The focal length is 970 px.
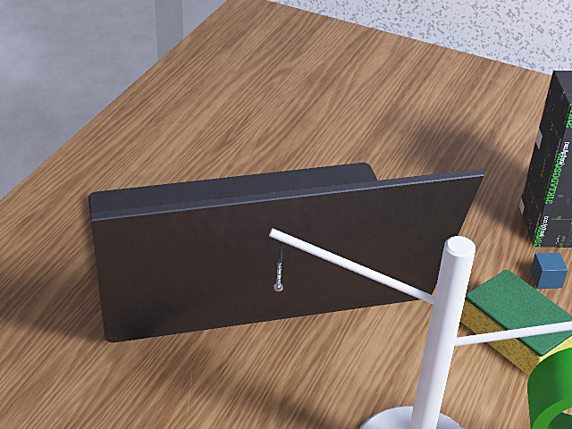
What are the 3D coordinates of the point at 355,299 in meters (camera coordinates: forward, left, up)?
(1.002, -0.071, -0.088)

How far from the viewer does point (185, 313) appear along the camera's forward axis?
951 mm

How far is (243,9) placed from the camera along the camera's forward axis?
4.936 ft

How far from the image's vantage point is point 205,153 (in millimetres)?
1218

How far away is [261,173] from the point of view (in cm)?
117.0

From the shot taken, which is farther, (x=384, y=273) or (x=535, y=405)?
(x=384, y=273)

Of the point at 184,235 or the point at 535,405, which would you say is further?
the point at 184,235

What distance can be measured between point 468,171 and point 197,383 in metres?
0.326

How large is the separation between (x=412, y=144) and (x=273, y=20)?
360 millimetres

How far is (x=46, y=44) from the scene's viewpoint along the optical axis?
2684 millimetres

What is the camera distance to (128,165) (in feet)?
3.911

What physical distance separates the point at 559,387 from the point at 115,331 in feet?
1.415

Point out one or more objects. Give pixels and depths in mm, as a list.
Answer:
- block (549, 271): 1037 mm
- laptop (239, 258): 887 mm

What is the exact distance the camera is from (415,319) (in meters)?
1.012

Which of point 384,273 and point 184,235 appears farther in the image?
point 384,273

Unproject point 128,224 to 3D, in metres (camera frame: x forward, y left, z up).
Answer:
(0.806, 0.130, -0.009)

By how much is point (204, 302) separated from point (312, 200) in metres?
0.177

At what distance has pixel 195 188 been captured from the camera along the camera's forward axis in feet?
3.755
